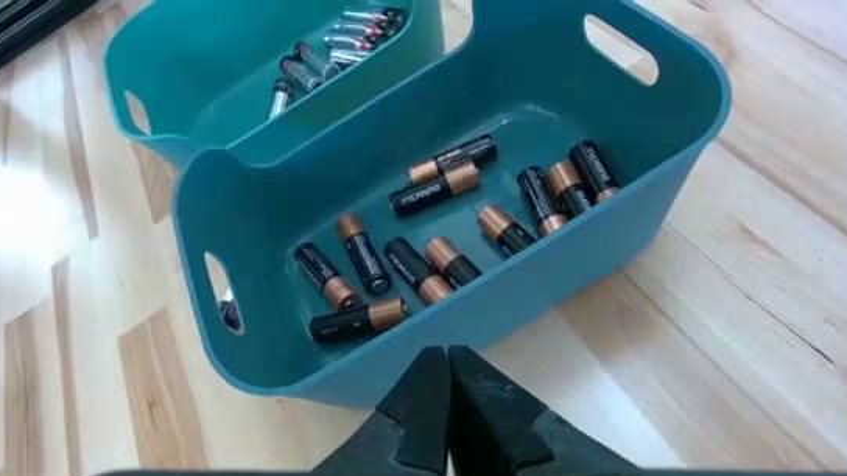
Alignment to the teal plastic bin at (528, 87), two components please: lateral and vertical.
right: 0.063 m, up: 0.059 m

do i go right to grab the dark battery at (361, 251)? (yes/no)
no

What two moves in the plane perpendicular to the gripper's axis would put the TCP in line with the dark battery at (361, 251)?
left: 0.026 m, down: 0.021 m

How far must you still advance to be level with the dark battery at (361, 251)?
0.157 m

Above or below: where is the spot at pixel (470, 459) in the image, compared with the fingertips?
below

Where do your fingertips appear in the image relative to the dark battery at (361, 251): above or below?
below

